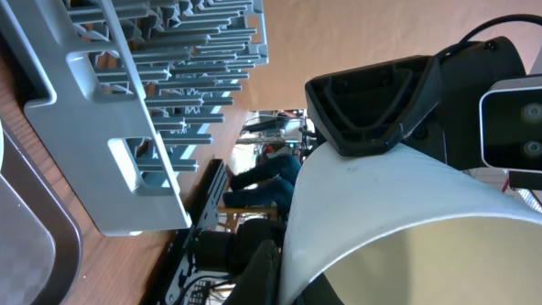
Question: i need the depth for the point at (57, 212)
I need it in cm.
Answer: Estimated at 25.0 centimetres.

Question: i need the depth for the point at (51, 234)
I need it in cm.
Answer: Estimated at 25.6 centimetres.

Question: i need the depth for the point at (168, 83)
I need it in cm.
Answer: Estimated at 39.6 centimetres.

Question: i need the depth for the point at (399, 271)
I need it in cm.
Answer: Estimated at 11.9 centimetres.

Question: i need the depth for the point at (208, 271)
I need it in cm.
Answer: Estimated at 46.2 centimetres.

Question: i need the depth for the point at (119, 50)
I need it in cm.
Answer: Estimated at 20.1 centimetres.

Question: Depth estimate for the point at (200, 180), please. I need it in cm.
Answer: Somewhere near 57.0 centimetres.

